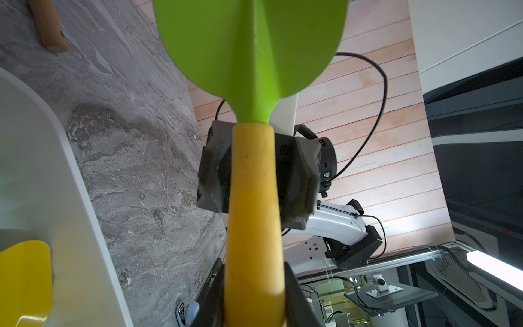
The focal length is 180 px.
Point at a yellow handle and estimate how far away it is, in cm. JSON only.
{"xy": [255, 276], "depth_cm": 6.6}
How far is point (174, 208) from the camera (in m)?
0.43
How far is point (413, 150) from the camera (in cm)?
72.5
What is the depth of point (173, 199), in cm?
43.8
